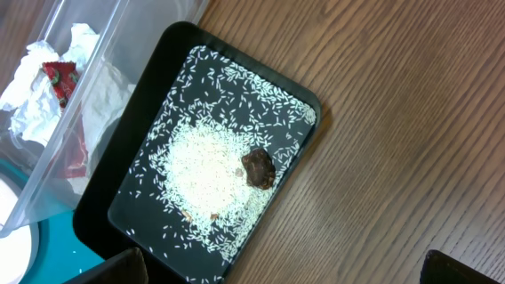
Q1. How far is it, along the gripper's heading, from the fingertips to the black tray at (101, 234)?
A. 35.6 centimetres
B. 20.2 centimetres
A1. B

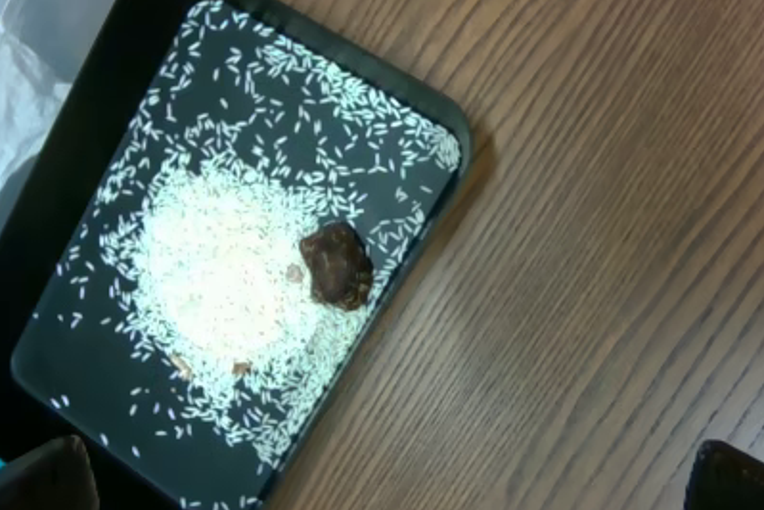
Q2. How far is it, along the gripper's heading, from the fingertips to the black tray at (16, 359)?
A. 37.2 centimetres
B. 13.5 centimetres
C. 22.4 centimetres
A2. C

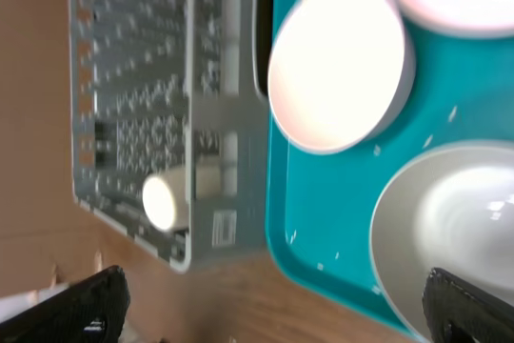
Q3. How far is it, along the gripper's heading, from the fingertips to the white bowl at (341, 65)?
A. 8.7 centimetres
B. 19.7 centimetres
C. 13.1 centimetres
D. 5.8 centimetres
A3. B

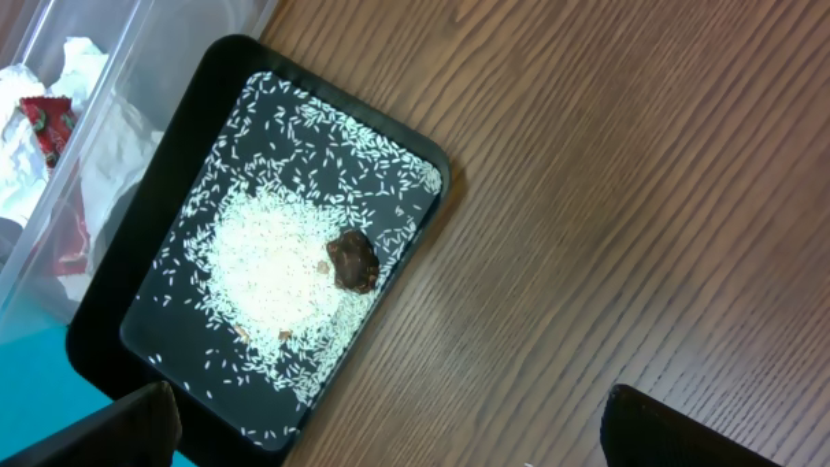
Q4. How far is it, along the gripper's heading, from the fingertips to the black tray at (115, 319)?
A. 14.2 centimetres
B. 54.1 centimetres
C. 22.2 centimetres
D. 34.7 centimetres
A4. C

